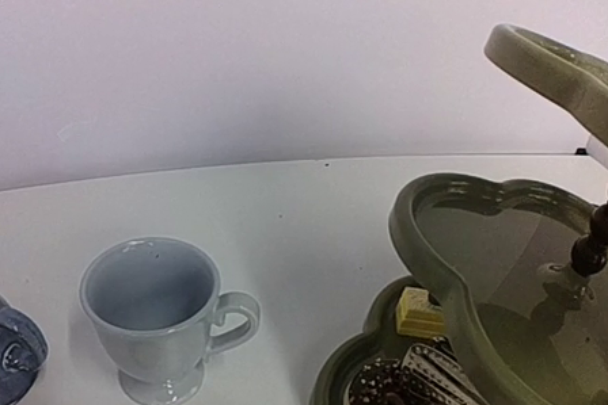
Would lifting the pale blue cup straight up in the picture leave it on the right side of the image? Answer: No.
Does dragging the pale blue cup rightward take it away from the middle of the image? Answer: No.
